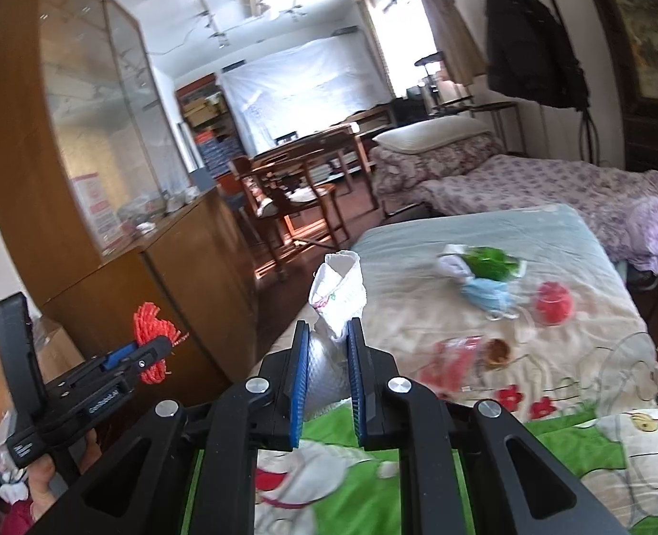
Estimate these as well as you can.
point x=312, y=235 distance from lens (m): 2.29
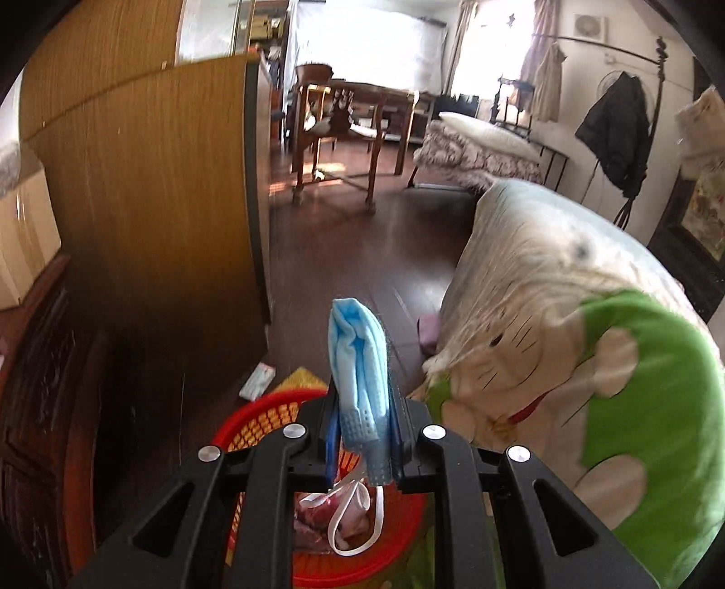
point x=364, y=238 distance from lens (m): 1.23
